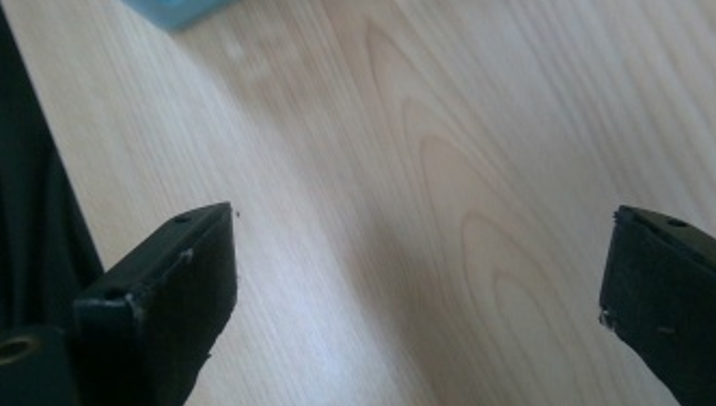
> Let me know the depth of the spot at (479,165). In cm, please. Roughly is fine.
About 16 centimetres.
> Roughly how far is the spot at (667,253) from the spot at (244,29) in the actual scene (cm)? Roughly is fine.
About 16 centimetres.
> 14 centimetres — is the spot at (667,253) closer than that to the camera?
Yes.
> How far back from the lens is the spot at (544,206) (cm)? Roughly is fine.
About 15 centimetres.
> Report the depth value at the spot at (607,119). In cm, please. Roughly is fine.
About 15 centimetres.
